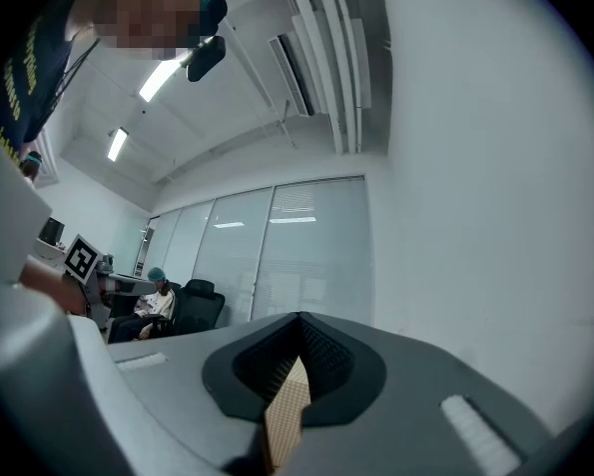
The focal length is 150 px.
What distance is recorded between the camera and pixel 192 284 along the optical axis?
138.9 centimetres

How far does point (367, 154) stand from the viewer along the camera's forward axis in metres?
1.598

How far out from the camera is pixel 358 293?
113.9 cm

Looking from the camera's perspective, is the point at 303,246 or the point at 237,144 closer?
the point at 303,246

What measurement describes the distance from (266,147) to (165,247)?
8.676ft

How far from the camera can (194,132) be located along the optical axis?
2155mm

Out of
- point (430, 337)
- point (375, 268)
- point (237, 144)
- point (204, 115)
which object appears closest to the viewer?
point (430, 337)

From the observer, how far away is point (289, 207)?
66.81 inches

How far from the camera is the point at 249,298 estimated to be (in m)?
1.440

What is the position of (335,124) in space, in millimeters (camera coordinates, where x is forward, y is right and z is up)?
(1398, 415, 1240)

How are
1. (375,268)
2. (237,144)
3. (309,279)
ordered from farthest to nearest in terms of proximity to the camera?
(237,144) → (309,279) → (375,268)

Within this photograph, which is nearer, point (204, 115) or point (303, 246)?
point (303, 246)

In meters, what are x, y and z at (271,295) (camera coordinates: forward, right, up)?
(1.382, -0.250, -0.548)

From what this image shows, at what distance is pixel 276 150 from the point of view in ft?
7.240

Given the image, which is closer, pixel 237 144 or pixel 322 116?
pixel 322 116

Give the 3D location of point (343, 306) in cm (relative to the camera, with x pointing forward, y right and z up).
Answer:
(114.0, 38.2, -56.1)

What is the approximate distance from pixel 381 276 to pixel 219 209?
89.21 inches

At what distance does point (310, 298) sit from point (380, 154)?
179.1 cm

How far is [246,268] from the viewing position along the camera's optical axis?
5.194ft

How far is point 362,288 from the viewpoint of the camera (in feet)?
3.743

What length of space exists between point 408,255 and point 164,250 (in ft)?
12.135

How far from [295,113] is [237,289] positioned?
7.973 ft

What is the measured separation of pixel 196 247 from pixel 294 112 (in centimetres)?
241.6
